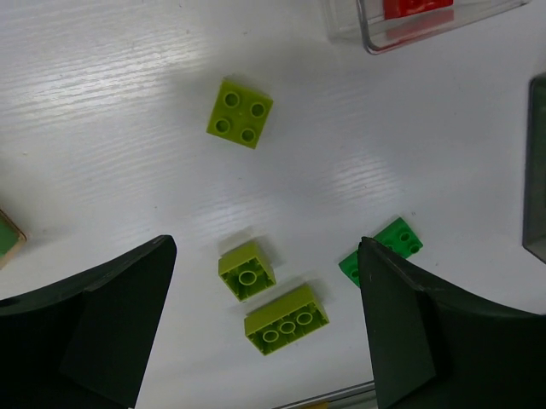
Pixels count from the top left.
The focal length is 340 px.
the small lime brick at (241,108) distance from viewpoint ... 0.194 m
width of the small lime brick at (241,108) ... 0.030 m
